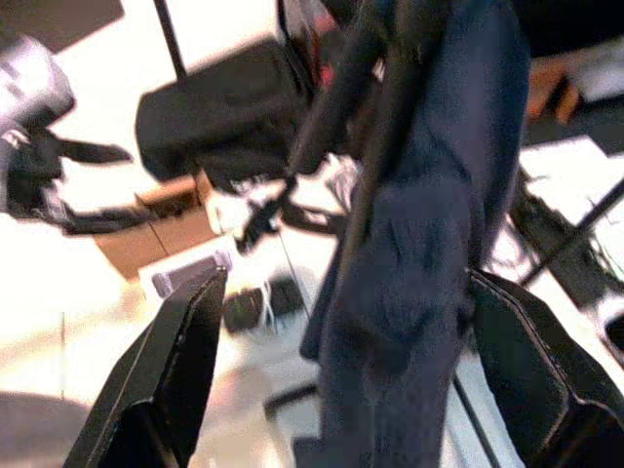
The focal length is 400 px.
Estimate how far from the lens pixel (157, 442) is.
That's 7 cm.
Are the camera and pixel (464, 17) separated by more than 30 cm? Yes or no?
No
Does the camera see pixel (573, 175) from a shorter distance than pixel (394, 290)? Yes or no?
No
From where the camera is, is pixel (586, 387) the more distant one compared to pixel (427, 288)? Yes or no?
No
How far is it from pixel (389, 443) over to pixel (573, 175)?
Roughly 124 cm in a straight line.
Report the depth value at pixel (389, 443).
Close to 9 cm.
